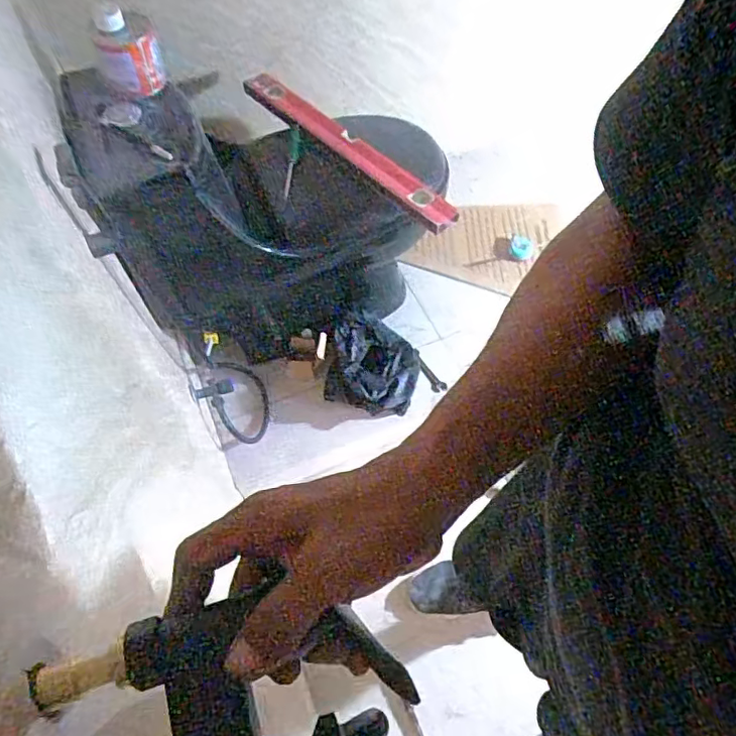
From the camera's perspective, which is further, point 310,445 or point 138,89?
point 310,445

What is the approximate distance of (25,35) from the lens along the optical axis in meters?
0.90

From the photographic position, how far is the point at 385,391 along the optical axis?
50.42 inches

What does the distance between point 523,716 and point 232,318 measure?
39.08 inches

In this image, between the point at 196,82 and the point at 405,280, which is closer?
the point at 196,82

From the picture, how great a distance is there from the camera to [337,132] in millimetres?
1140

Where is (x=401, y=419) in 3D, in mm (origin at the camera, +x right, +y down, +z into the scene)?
(81, 124, 1376)

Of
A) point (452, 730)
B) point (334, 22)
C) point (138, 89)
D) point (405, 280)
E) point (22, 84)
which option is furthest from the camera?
point (405, 280)

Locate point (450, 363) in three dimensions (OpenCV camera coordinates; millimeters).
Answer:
(205, -11, 1437)

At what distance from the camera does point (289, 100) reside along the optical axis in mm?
1218

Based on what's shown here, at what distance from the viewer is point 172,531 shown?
1235 mm

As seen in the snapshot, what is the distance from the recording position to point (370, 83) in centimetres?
149.2

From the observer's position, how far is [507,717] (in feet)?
3.71

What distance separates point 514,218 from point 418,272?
322 mm

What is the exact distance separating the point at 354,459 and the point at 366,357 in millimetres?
250

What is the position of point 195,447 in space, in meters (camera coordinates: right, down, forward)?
(-0.370, 0.170, 1.233)

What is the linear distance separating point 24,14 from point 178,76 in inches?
14.85

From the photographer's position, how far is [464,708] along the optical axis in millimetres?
1144

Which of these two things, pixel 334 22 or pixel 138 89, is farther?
pixel 334 22

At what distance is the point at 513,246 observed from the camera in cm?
158.5

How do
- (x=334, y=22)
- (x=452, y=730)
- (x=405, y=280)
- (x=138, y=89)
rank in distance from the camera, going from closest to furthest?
(x=138, y=89), (x=452, y=730), (x=334, y=22), (x=405, y=280)

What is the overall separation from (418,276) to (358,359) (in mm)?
323

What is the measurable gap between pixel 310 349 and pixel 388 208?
1.355 feet
